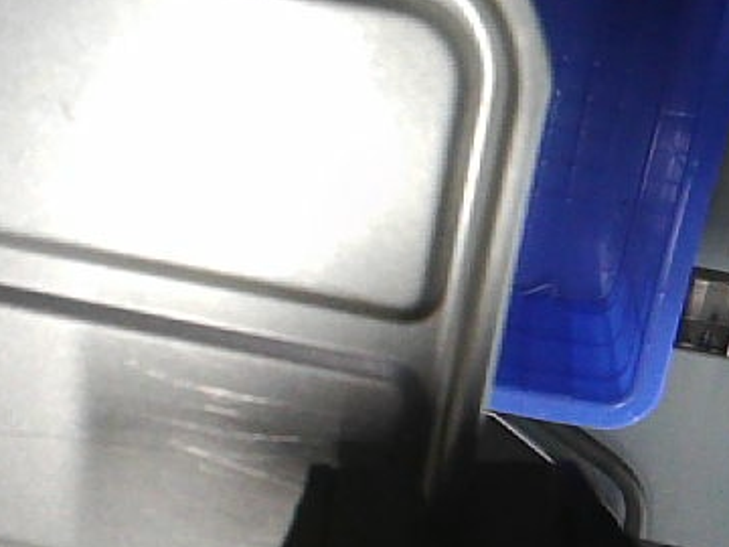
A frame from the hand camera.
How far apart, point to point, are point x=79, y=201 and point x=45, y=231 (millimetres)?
Estimated: 6 mm.
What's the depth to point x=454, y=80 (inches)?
It's about 4.2 in away.
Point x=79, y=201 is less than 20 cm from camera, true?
yes
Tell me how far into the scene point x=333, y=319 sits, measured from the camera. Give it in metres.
It's 0.118 m away.
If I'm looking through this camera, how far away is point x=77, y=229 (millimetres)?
About 120 mm from the camera.
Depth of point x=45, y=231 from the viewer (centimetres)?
About 12.1 cm.
